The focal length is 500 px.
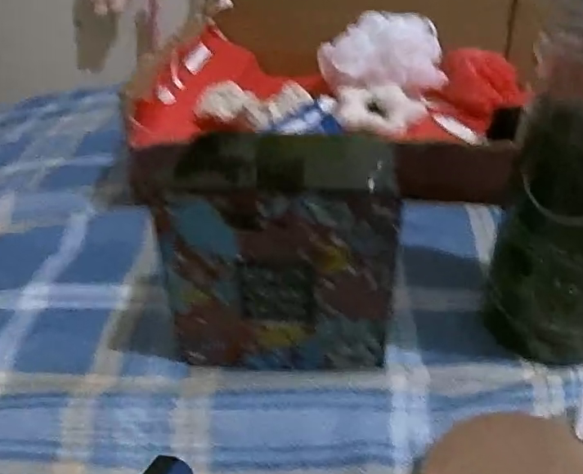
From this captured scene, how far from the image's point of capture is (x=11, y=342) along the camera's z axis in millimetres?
172

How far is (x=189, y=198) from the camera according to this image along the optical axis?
13.0 cm

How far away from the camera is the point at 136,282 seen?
200mm

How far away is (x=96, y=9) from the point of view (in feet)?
3.827

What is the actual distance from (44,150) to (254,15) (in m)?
0.219

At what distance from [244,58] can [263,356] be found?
0.339 metres

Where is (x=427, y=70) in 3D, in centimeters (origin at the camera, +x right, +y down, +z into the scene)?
(9.6, -12.8, 35.4)

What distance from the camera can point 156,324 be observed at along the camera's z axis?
17.8 centimetres

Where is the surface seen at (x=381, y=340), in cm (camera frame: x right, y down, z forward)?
(2.8, 3.2, 15.1)

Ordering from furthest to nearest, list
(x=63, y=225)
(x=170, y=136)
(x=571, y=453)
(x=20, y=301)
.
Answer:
(x=170, y=136), (x=63, y=225), (x=20, y=301), (x=571, y=453)

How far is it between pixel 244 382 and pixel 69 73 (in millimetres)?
1474

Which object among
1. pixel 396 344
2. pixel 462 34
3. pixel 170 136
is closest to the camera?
pixel 396 344

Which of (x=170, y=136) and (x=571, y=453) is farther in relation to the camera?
(x=170, y=136)

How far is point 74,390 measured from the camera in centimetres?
15.3

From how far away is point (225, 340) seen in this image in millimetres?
156

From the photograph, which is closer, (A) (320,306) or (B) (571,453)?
(B) (571,453)

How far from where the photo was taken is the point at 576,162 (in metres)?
0.125

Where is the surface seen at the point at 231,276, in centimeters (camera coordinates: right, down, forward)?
(-1.7, 1.1, 14.2)

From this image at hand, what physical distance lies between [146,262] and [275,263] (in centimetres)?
9.3

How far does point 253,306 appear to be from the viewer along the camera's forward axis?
148 mm

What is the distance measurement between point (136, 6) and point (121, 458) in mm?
1385

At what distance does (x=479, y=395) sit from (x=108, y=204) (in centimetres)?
20.7

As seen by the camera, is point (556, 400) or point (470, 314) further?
point (470, 314)
